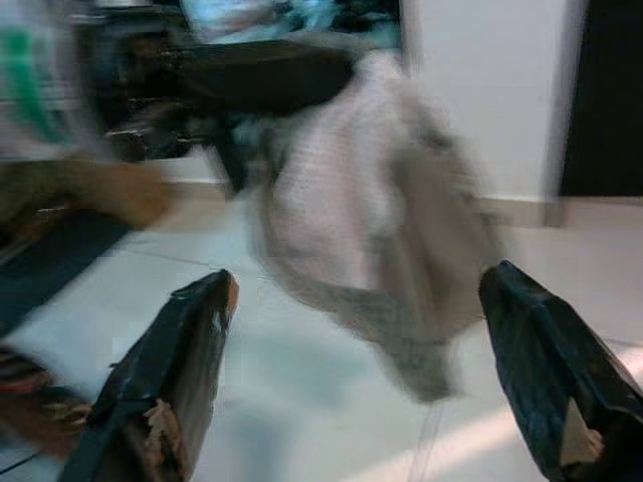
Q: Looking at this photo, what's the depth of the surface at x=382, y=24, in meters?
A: about 0.88m
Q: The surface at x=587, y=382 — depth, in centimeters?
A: about 7cm
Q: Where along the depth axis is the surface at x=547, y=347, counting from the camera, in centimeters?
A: about 8cm
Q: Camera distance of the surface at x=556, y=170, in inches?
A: about 37in
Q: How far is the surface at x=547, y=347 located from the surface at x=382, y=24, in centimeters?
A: about 95cm
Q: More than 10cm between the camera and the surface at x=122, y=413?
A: no
